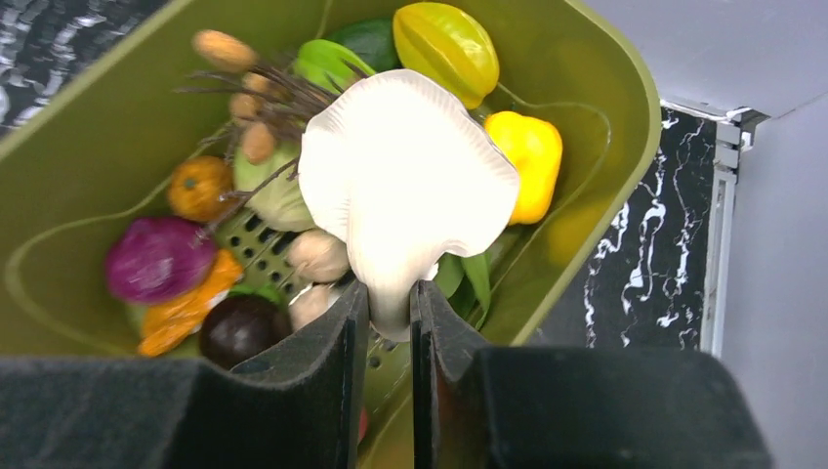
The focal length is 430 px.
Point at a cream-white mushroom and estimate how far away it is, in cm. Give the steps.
Position in the image: (409, 181)
Edge pixels: (329, 106), (448, 251)
Size in the image = √((448 - 329)² + (251 - 106)²) = 188 px
Real size ≈ 6.3 cm
Depth = focal length · real size / size in the image = 430 · 6.3 / 188 = 14.4 cm
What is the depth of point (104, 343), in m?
0.288
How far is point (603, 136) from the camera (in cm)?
30.4
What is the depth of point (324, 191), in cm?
15.0
